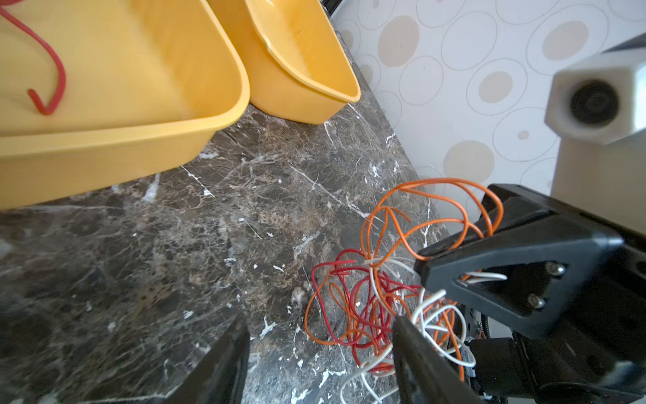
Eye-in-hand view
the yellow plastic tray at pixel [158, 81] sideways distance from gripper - 122mm left
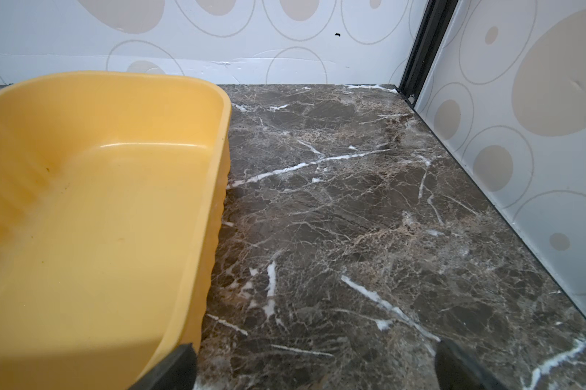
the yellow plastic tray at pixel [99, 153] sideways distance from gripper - 201mm left
